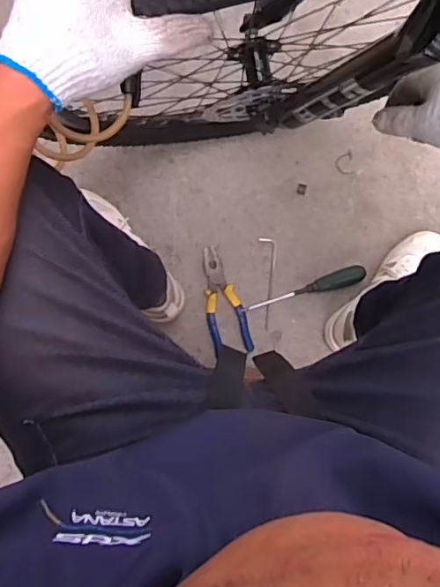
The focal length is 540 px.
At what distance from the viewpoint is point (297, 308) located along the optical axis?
3.137 feet

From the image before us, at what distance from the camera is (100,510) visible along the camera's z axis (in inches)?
13.93

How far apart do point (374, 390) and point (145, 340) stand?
227 millimetres

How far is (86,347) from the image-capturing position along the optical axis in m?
0.489

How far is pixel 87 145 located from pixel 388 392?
0.394 m

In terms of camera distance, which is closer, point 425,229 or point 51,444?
point 51,444

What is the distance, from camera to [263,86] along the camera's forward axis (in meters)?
0.630

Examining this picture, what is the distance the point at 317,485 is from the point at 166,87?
21.24 inches

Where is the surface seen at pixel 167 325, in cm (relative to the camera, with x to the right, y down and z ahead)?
(-9.3, 5.6, 96.2)

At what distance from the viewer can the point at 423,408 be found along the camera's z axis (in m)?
0.507

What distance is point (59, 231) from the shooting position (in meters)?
0.476

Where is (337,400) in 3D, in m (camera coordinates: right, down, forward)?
(0.115, 0.105, 0.527)

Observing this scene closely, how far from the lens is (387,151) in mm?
969

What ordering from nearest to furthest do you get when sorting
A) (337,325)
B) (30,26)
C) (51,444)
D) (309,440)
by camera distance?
(30,26) → (309,440) → (51,444) → (337,325)

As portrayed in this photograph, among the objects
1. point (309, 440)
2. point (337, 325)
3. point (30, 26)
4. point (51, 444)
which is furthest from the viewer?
point (337, 325)

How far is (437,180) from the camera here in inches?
38.45

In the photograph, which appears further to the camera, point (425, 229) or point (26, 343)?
point (425, 229)

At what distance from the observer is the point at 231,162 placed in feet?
3.107

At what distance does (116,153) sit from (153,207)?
0.383 feet

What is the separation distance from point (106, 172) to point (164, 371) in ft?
1.795

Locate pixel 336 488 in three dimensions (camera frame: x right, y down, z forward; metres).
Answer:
(0.079, 0.133, 0.367)

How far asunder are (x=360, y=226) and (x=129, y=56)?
0.667 metres

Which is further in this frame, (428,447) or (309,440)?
(428,447)
